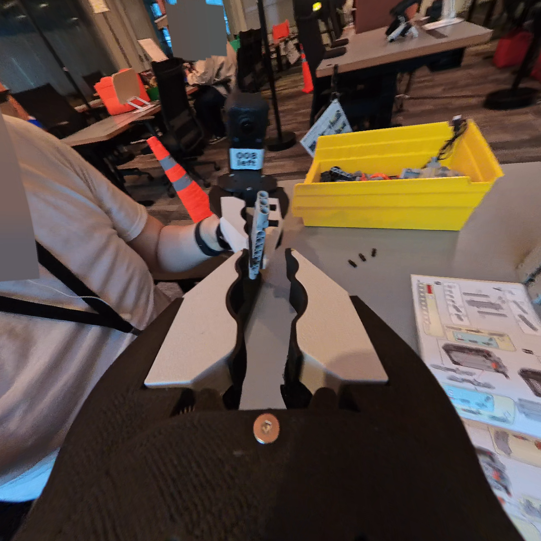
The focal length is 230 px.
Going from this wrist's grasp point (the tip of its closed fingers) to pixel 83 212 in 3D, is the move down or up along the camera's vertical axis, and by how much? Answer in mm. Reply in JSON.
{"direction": "up", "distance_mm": 66}

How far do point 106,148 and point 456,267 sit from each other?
9.240 feet

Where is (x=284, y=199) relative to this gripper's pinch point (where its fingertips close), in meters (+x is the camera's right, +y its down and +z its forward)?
(0.018, -0.069, 0.112)

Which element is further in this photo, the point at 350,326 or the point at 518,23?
the point at 518,23

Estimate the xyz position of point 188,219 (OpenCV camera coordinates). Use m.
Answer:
(-0.717, -0.450, 1.996)

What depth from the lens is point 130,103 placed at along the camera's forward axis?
2.298 metres

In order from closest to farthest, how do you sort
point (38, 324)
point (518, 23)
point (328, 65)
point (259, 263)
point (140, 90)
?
point (259, 263) < point (38, 324) < point (328, 65) < point (140, 90) < point (518, 23)

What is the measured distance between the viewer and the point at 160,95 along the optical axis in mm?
1808

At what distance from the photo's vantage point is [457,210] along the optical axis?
34.9cm

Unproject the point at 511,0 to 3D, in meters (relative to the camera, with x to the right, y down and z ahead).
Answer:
(2.984, -3.343, 2.806)

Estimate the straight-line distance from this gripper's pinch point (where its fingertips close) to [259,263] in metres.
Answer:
0.045

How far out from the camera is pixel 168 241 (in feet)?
1.380

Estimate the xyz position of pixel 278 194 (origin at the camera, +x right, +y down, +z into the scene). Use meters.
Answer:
(0.009, -0.091, 0.273)

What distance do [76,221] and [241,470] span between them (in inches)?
14.65

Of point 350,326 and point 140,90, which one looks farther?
point 140,90

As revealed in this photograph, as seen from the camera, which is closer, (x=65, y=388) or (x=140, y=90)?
(x=65, y=388)

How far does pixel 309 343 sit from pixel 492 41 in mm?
6601

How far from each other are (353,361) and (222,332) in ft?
0.141

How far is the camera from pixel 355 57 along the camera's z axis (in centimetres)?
123.6

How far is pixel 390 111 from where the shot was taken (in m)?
1.323

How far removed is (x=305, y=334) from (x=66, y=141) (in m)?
2.853

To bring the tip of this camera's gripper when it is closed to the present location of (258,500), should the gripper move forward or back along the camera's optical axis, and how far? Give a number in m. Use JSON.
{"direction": "back", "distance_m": 0.113}

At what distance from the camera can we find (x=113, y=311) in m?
0.315

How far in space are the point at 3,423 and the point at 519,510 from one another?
46.1 centimetres

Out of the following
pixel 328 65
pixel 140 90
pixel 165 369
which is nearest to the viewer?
pixel 165 369

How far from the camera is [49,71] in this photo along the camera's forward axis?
11.934 feet

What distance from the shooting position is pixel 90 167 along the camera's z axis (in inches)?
13.74
